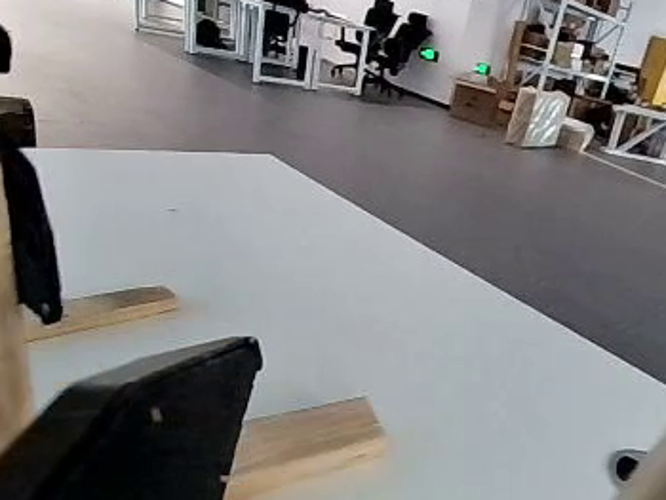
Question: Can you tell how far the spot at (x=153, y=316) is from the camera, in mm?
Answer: 434 millimeters.

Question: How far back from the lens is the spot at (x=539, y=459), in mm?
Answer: 324 millimeters.

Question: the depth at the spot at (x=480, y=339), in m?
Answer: 0.457 meters.

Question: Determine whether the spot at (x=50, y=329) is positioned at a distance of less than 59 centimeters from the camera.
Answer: Yep.

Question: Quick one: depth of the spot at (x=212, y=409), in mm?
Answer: 90 millimeters.

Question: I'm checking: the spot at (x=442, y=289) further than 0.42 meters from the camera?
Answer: Yep.

